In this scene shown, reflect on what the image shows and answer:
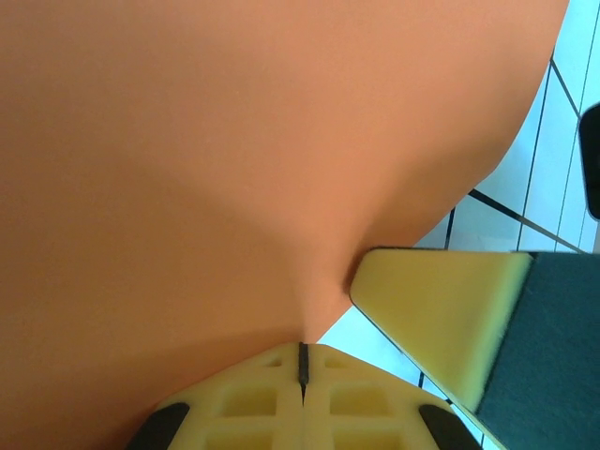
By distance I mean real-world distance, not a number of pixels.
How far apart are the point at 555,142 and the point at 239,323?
27.2 centimetres

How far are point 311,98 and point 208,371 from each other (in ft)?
0.209

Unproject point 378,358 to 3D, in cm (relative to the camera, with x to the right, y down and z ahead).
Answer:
(2.8, 4.6, 13.1)

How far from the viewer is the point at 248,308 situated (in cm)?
8.1

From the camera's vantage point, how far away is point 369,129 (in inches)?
3.98

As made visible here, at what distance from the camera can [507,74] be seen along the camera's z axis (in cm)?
16.9

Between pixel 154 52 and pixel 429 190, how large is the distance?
100 mm

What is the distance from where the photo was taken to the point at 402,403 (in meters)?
0.064

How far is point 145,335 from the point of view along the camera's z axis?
65 mm

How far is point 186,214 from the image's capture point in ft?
0.225

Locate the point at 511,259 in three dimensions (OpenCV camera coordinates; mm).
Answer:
(46, 7, 79)

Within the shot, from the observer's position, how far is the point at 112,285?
0.060 m

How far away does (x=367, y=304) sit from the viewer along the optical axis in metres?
0.096

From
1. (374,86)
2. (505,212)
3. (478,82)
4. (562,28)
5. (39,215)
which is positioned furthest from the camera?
(562,28)

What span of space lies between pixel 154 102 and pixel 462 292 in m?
0.073

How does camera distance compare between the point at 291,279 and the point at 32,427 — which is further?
the point at 291,279

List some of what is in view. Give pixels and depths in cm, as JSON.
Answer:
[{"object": "orange sheet", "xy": [234, 140], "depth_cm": 7.4}]

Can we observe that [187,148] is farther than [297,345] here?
No
